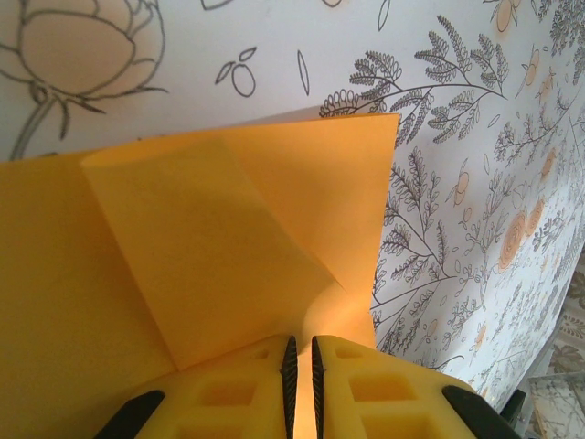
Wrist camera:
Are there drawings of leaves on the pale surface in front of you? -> Yes, there are
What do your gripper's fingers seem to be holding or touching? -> The folded part of the orange sheet
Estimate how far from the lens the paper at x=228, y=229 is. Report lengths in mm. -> 72 millimeters
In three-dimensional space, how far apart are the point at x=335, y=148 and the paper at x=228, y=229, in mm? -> 31 millimeters
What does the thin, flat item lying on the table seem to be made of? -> Paper or thin card
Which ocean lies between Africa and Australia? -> The Indian Ocean lies between Africa and Australia.
